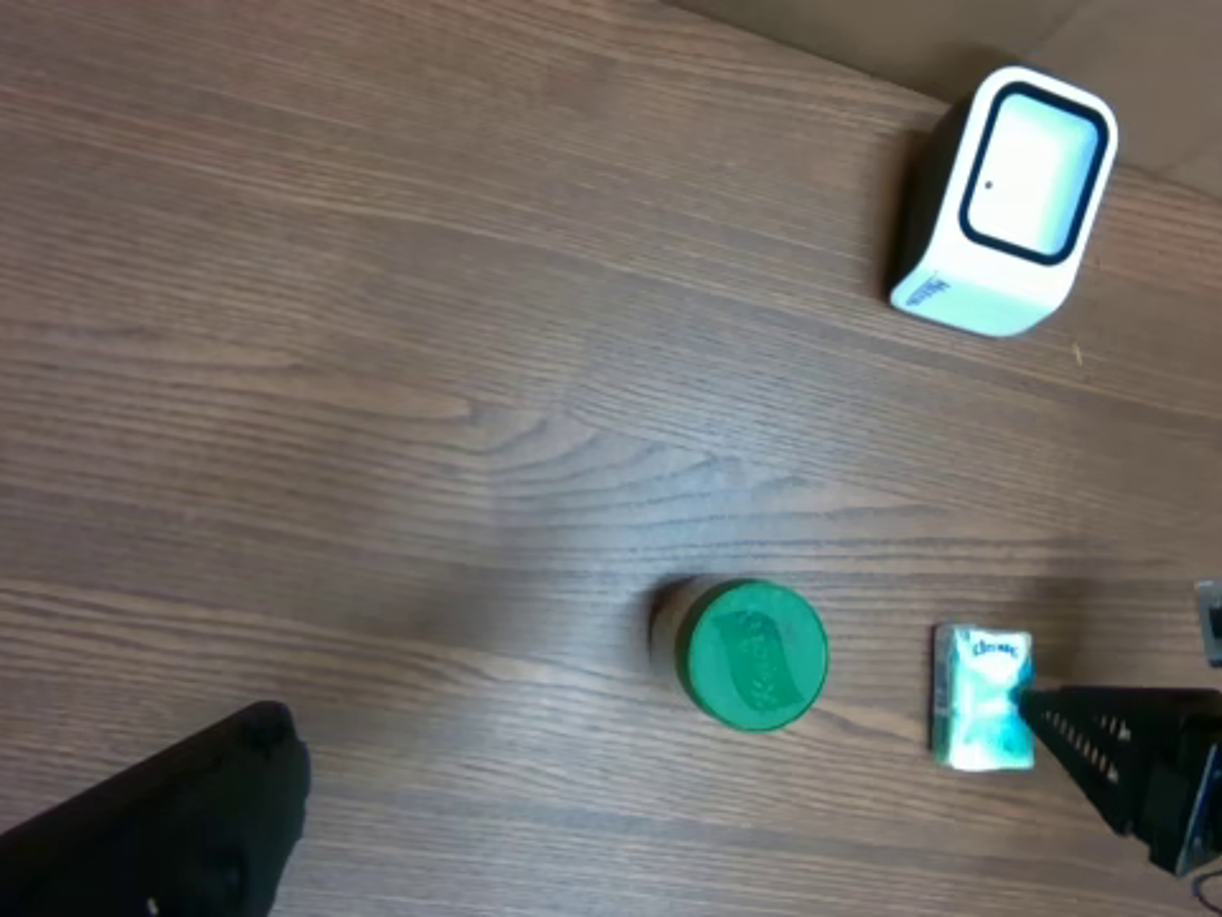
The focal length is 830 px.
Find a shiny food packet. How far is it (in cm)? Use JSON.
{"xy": [983, 658], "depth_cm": 46.9}
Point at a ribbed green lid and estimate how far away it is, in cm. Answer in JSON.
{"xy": [752, 645], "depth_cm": 36.6}
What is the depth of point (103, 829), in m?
0.065
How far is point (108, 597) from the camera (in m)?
0.376
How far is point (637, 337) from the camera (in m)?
0.456
